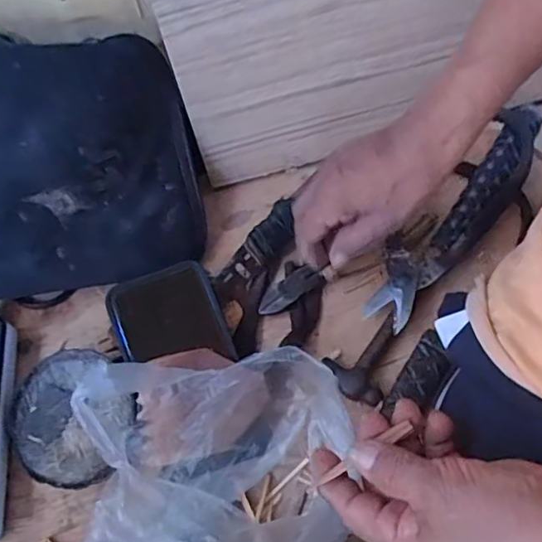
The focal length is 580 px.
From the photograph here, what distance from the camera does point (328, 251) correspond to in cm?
42.3

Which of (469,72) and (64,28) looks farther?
(64,28)

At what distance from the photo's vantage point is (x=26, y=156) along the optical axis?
45.1 centimetres

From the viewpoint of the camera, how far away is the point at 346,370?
16.94 inches

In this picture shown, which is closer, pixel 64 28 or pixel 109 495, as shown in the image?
pixel 109 495

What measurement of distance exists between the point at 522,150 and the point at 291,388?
0.292 m

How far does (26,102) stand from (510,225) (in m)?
0.376

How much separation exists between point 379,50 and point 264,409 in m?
0.304

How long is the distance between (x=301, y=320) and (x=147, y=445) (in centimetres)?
15.1

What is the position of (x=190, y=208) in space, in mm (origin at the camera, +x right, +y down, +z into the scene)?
(-65, -49, 497)

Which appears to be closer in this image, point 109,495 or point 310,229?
point 109,495

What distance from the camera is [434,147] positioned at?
0.362m

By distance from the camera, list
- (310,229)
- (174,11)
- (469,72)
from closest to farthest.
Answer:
(469,72) → (310,229) → (174,11)

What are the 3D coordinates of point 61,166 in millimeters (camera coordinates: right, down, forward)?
(-152, -74, 457)

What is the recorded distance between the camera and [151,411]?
1.361ft

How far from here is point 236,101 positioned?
494 millimetres

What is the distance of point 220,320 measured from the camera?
1.511ft

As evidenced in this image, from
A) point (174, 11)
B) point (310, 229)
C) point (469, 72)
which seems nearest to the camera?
point (469, 72)

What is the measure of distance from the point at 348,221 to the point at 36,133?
0.759ft

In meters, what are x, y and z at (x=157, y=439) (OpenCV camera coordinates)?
(-0.079, 0.121, 0.406)

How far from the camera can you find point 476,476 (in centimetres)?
25.4

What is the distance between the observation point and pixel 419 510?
26.3 cm

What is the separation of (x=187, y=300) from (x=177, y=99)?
160 mm
